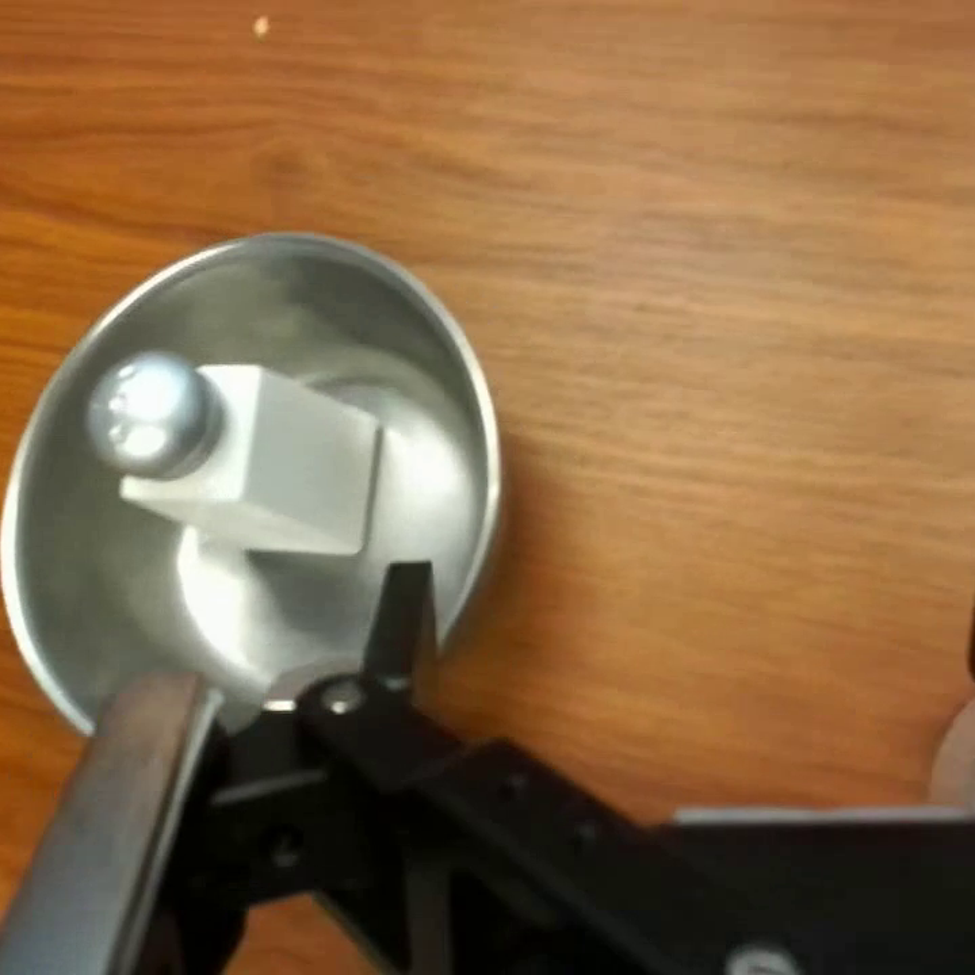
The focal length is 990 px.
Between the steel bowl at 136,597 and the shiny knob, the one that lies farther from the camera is the steel bowl.
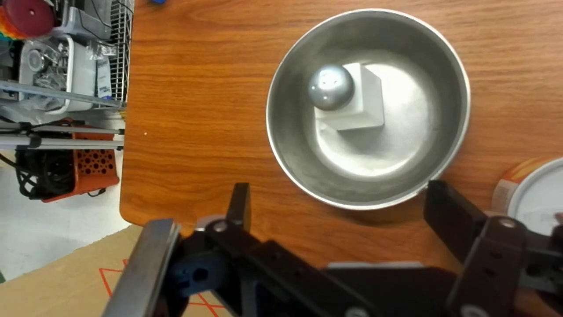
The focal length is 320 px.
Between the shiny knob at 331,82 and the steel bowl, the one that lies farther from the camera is the steel bowl.
